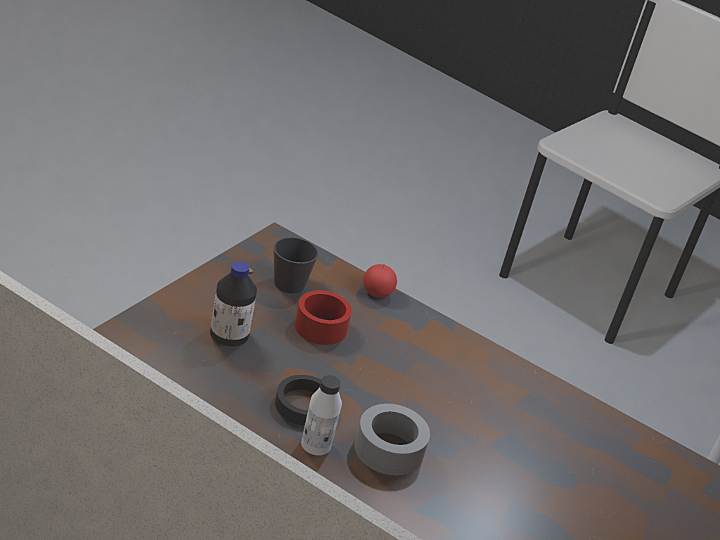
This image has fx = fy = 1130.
Q1. Determine the distance from the bottle at pixel (322, 417) to the cup at pixel (293, 264). No need to be exact.
A1. Estimated: 0.4 m.

Q2. Does the camera see the spot at (33, 294) from a shorter distance than the cup at pixel (293, 264)?
A2. yes

Q3. What is the depth value of the spot at (281, 536)? No need to be exact.
A3. The spot at (281, 536) sits about 1.5 m away.

Q4. What distance separates the bottle at pixel (322, 417) from the camera? No need to be exact.
A4. About 1.7 m from the camera.

Q5. The spot at (306, 339) — depth? No need to be exact.
A5. I'd estimate 2.0 m.

Q6. Depth to the spot at (330, 245), please. No need to be exact.
A6. Around 3.4 m.

